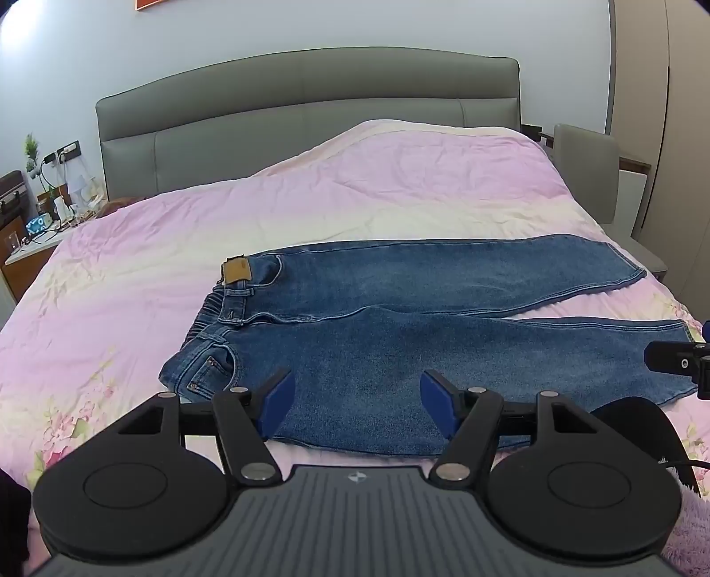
> i need the depth for the spot at column 608, row 217
[1] 1.11 m [2] 0.68 m [3] 0.42 m [4] 0.26 m
1
> Distance of the spot at column 222, row 115 from the lens?
[1] 1.96 m [2] 1.04 m
2
> distance from the spot at column 608, row 217 to the spot at column 222, row 115?
[1] 1.14 m [2] 1.67 m
2
